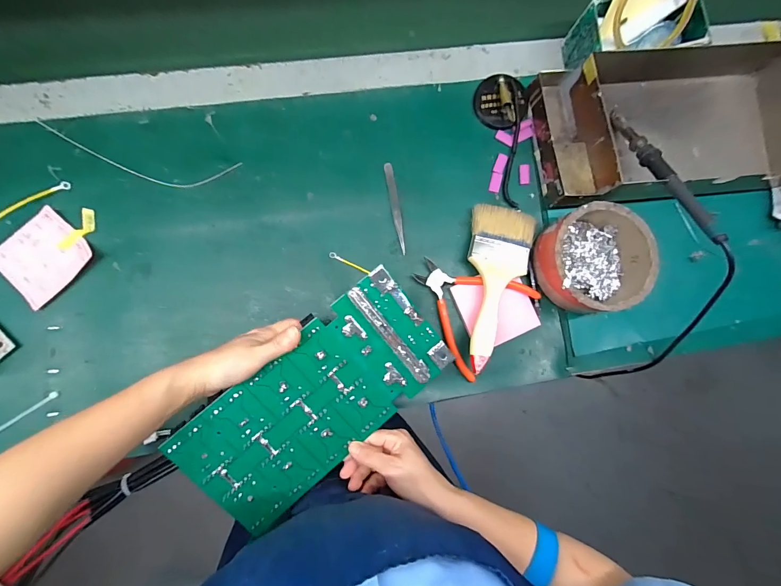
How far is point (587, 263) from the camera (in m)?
0.398
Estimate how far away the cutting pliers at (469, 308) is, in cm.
43.0
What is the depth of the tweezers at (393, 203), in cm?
43.9
